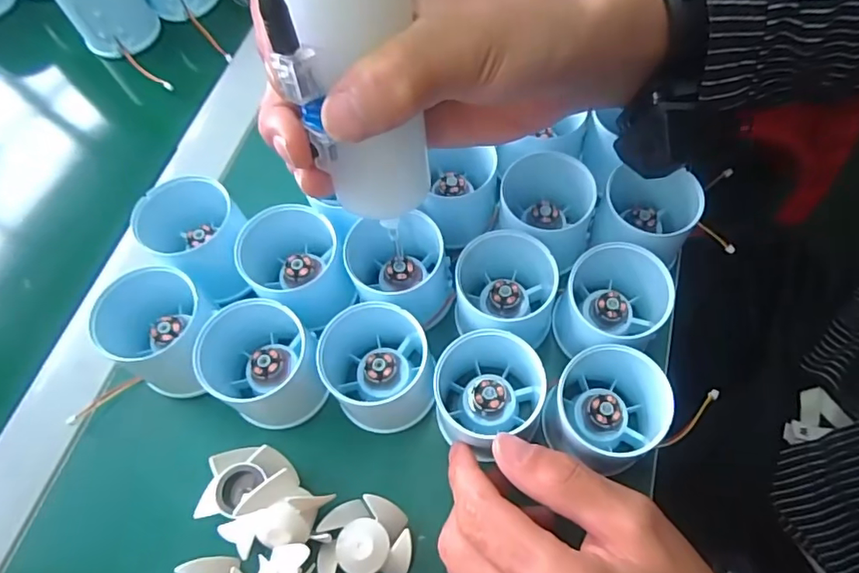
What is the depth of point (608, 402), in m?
0.236
